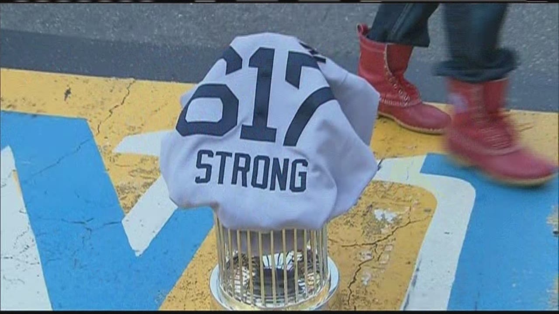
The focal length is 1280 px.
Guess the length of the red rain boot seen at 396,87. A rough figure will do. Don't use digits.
One foot.
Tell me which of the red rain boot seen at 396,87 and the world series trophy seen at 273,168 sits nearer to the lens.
The world series trophy.
